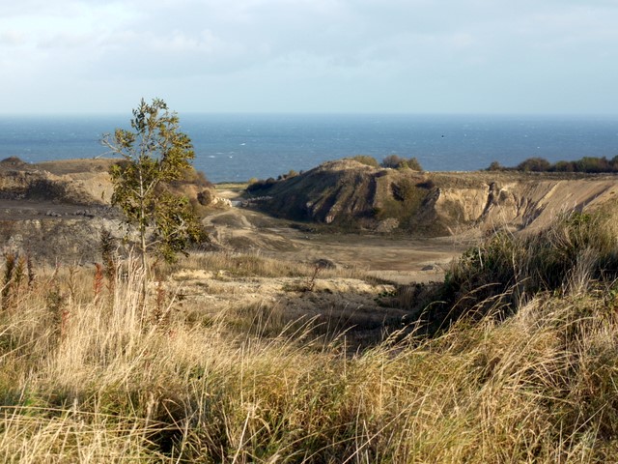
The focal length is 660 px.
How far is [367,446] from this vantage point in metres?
3.95

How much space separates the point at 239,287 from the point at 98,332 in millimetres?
11613

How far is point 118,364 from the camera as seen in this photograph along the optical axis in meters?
4.95

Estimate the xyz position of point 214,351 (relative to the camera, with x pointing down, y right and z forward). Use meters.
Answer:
(1.01, -0.79, 5.59)

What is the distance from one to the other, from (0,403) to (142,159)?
334 inches

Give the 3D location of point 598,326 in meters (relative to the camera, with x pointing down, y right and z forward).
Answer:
(0.88, 2.69, 6.16)

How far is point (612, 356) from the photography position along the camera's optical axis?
5227mm

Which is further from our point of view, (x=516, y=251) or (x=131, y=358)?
(x=516, y=251)

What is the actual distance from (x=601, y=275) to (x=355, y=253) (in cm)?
2821

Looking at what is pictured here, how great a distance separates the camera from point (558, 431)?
4523 mm

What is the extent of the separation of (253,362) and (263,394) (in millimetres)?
472

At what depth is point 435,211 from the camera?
4862 cm

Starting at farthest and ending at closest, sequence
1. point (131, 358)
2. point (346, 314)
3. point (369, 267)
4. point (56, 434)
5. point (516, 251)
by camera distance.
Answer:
point (369, 267) → point (346, 314) → point (516, 251) → point (131, 358) → point (56, 434)

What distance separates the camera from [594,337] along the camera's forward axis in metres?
5.65

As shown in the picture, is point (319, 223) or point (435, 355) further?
point (319, 223)

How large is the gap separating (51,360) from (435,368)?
3003mm

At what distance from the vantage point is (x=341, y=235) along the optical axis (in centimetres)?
4575

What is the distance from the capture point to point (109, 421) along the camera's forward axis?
421 cm

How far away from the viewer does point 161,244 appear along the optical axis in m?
12.5

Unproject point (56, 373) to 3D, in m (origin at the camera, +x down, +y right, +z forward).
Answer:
(1.04, -1.85, 4.86)

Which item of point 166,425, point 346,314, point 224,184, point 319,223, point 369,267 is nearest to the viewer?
point 166,425

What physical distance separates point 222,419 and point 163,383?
742 millimetres

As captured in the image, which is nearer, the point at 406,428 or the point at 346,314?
the point at 406,428
